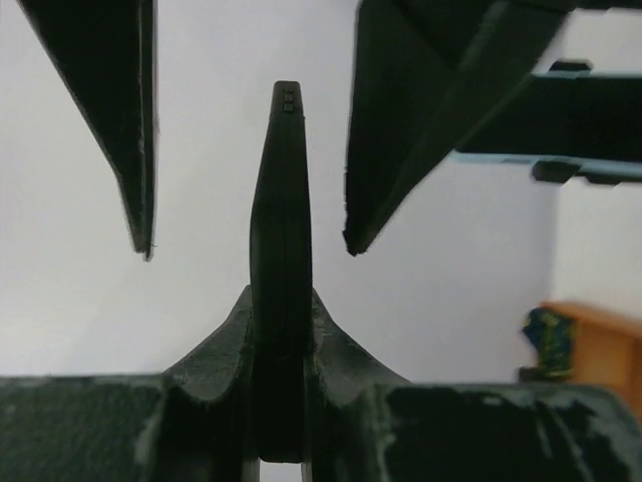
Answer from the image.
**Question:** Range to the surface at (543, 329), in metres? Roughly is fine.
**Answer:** 0.60

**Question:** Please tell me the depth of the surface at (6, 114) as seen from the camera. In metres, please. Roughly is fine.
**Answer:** 0.66

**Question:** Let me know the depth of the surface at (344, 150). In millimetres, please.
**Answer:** 693

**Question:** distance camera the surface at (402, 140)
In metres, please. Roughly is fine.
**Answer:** 0.11

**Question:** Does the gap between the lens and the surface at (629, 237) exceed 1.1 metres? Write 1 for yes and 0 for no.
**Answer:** 0

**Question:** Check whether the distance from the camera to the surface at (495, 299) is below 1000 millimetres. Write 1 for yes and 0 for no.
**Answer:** 1

